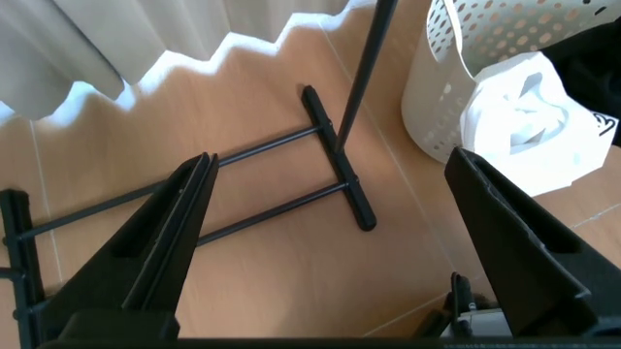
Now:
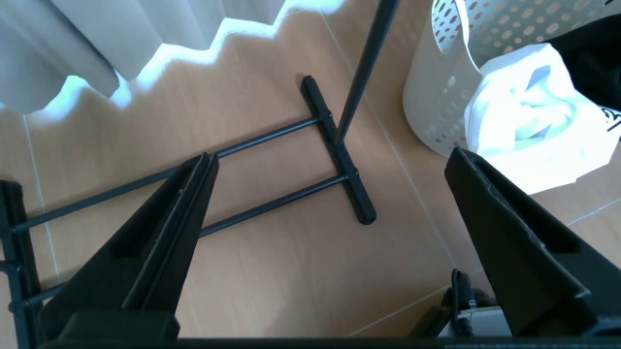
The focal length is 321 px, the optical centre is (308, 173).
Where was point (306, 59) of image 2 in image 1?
[306, 70]
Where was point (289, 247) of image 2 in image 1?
[291, 254]
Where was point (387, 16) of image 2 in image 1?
[383, 27]
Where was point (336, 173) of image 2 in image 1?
[336, 180]
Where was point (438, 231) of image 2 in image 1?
[438, 237]
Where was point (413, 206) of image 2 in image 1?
[413, 212]
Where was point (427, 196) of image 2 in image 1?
[427, 202]
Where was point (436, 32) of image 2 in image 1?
[432, 42]
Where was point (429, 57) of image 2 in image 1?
[425, 66]
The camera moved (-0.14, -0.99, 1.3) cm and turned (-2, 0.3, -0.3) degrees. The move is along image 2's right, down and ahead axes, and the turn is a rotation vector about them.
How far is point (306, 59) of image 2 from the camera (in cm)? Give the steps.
Same point in image 1: (306, 70)
Lens distortion: small
With the camera's turn undone = (306, 70) rotated by (2, -0.3, 0.3) degrees = (305, 57)
Shift in y = 57 − 59 = -2 px, too small to triangulate
Depth by eye ≈ 88.6 cm
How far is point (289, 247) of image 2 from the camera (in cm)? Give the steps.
Same point in image 1: (291, 254)
Lens distortion: small
With the camera's turn undone = (291, 254) rotated by (2, -0.3, 0.3) degrees = (289, 242)
Shift in y = 242 − 247 = -5 px, too small to triangulate
Depth by eye ≈ 73.9 cm
